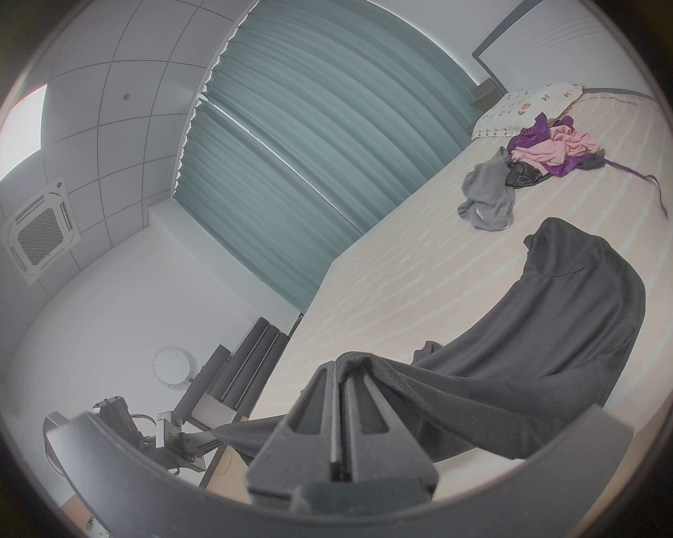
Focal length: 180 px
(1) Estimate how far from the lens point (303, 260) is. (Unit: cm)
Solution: From where the picture was taken, point (303, 260) is about 223.1 centimetres away.
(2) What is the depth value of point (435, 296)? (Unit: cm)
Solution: From where the picture was taken, point (435, 296) is about 41.1 centimetres away.
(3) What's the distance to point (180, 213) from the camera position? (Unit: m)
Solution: From where the picture was taken, point (180, 213) is about 2.195 metres away.
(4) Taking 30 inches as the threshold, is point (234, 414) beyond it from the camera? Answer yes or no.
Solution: Yes
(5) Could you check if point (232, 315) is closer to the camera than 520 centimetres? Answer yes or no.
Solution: Yes
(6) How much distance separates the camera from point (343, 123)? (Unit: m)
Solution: The range from the camera to point (343, 123) is 1.289 metres.
